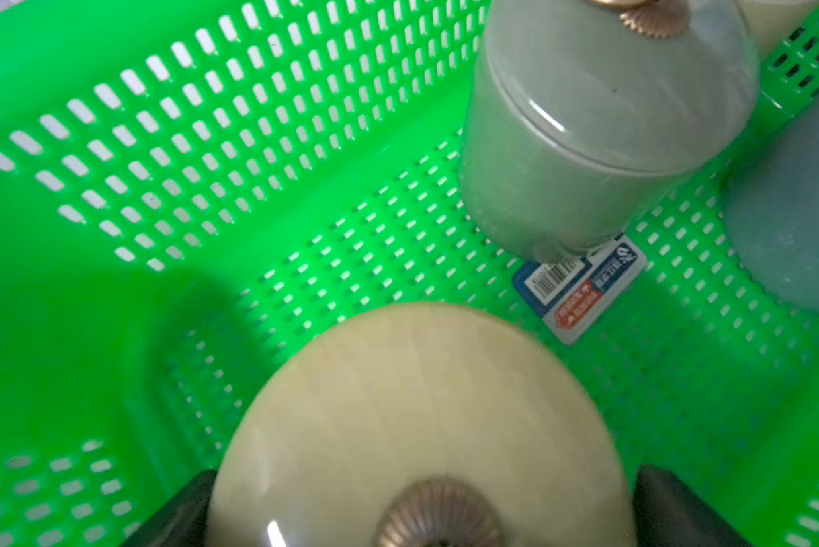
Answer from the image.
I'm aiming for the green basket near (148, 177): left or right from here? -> left
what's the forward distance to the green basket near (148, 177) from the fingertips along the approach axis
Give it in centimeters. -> approx. 7.2 cm
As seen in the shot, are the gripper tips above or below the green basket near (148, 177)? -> below
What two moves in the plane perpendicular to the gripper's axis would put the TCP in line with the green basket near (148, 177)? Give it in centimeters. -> 9.1 cm left and 3.9 cm up
